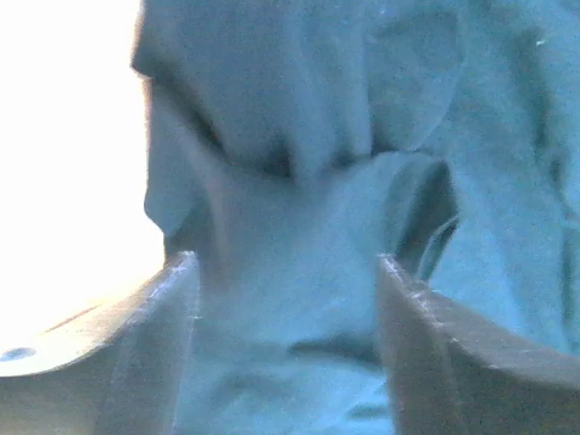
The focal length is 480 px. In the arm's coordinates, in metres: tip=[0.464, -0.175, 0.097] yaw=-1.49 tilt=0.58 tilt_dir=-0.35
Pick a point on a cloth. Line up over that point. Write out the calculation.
Cloth: at (430, 88)
Where the gripper would land: (250, 208)
Error right in the picture ≈ 0.084 m
Error up in the picture ≈ 0.047 m
Picture right, in the arm's axes = (cos(yaw), sin(yaw)) = (cos(-1.49), sin(-1.49)) = (0.081, -0.997)
Picture up, in the arm's axes = (-sin(yaw), cos(yaw)) = (0.997, 0.081)
Move = error right × picture right + error up × picture up = 0.084 × (0.081, -0.997) + 0.047 × (0.997, 0.081) = (0.054, -0.080) m
New position = tip + move = (0.464, -0.175) + (0.054, -0.080) = (0.518, -0.255) m
Distance to move = √(0.054² + (-0.080)²) = 0.097 m
Already lined up (within 0.02 m)? 0.097 ≥ 0.02, so no
